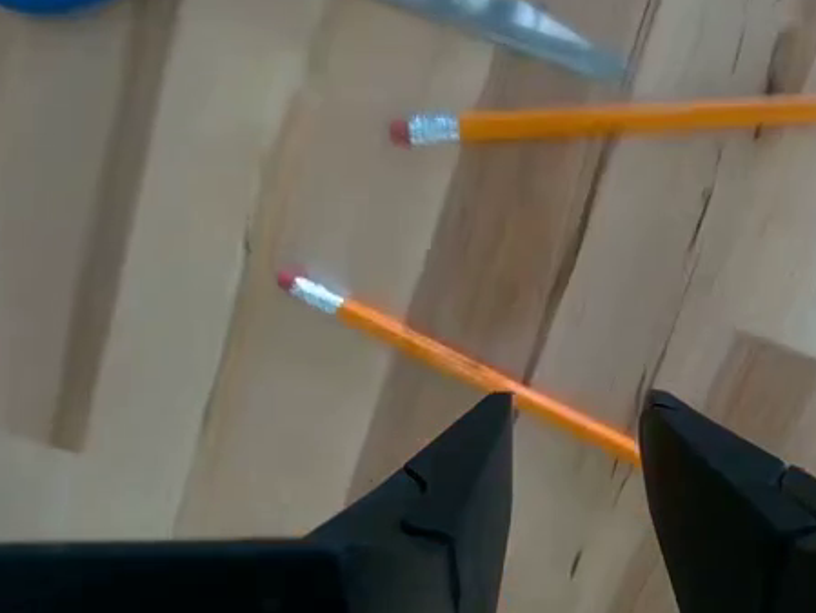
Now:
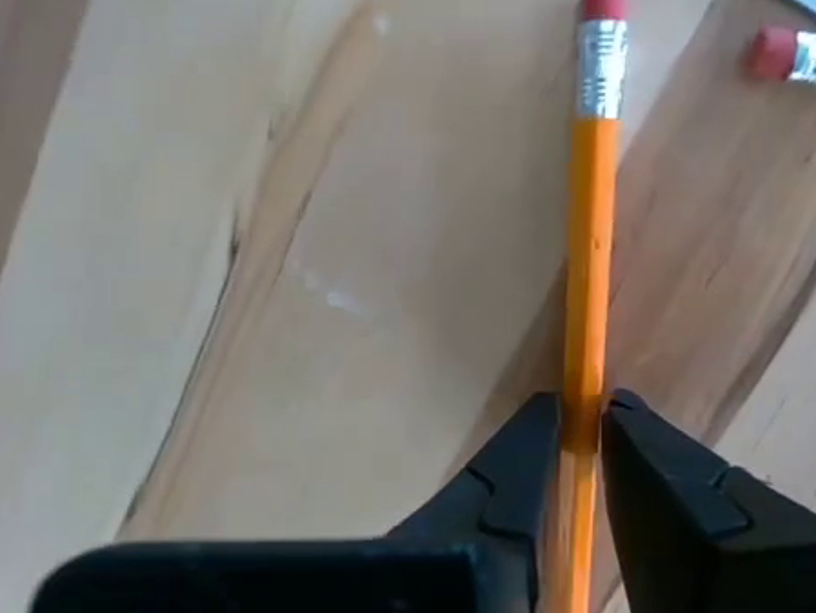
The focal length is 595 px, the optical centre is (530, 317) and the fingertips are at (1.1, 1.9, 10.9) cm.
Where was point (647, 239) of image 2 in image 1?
[477, 216]
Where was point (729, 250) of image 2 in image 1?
[531, 199]
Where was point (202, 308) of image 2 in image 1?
[232, 278]
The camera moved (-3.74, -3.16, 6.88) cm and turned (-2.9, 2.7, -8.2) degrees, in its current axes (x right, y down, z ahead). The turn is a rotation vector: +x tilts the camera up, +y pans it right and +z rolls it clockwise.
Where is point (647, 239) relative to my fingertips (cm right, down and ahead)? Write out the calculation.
In image 1: (477, 216)
Lens distortion: small
With the camera's turn undone = (477, 216) rotated by (2.9, -2.7, 8.2) degrees = (465, 176)
Parallax in x = 465 - 647 = -182 px
Pixels from centre = 465 - 530 = -65 px
Depth = (focal length · move right - pixels from centre · move ahead) / parallax = (595 · (-3.74) - (-65) · 6.88) / (-182) = (-2225.3 - (-447.2)) / (-182) = -1778.1 / (-182) = 9.8 cm
Right of the camera = (x - centre x) · depth / focal length = (647 - 530) · 9.8 / 595 = 1.9 cm
Down from the camera = (y - centre y) · depth / focal length = (239 - 317) · 9.8 / 595 = -1.3 cm
From the fingertips = (right, down, depth) - fingertips = (1.9, -1.3, 9.8) - (1.1, 1.9, 10.9) = (0.8, -3.2, -1.1) cm
Between the fingers? no
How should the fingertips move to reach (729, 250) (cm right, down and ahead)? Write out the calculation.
In image 1: (531, 199)
Lens distortion: small
With the camera's turn undone = (531, 199) rotated by (2.9, -2.7, 8.2) degrees = (522, 167)
Parallax in x = 522 - 729 = -207 px
Pixels from centre = 522 - 530 = -8 px
Depth = (focal length · move right - pixels from centre · move ahead) / parallax = (595 · (-3.74) - (-8) · 6.88) / (-207) = (-2225.3 - (-55.04)) / (-207) = -2170.26 / (-207) = 10.5 cm
Right of the camera = (x - centre x) · depth / focal length = (729 - 530) · 10.5 / 595 = 3.5 cm
Down from the camera = (y - centre y) · depth / focal length = (250 - 317) · 10.5 / 595 = -1.2 cm
From the fingertips = (right, down, depth) - fingertips = (3.5, -1.2, 10.5) - (1.1, 1.9, 10.9) = (2.4, -3.1, -0.4) cm
Between the fingers? no
